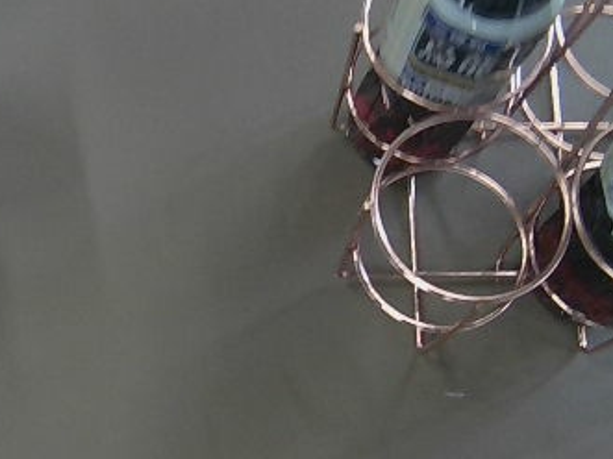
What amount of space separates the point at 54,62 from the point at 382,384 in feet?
0.96

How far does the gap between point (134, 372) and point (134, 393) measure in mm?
12

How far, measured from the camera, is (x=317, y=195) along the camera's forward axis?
51.4 centimetres

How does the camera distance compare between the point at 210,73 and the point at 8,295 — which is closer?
the point at 8,295

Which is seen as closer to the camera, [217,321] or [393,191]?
[217,321]

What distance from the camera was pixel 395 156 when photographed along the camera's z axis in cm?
49.1

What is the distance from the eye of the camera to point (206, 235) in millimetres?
498

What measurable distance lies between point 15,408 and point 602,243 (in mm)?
307

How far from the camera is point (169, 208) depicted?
0.51 m

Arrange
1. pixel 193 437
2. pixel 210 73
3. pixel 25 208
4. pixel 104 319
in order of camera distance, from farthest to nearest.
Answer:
pixel 210 73 > pixel 25 208 > pixel 104 319 > pixel 193 437

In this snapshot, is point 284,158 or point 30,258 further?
point 284,158

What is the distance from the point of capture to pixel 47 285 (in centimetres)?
48.0

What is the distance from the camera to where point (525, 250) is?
0.49m

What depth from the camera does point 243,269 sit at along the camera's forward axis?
1.605 feet

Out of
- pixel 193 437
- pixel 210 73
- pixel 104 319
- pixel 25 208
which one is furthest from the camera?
pixel 210 73

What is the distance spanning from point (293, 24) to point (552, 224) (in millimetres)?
221

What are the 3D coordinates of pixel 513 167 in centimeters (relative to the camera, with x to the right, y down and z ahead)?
(12.1, -3.6, 52.7)

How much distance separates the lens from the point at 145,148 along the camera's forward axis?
1.720 feet

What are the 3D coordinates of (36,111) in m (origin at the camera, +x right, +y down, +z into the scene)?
(-0.170, -0.075, 0.534)

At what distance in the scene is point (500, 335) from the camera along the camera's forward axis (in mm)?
477

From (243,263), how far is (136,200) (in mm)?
77

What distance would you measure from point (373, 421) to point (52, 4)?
0.35m

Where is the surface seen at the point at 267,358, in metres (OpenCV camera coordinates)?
(-0.021, 0.070, 0.465)
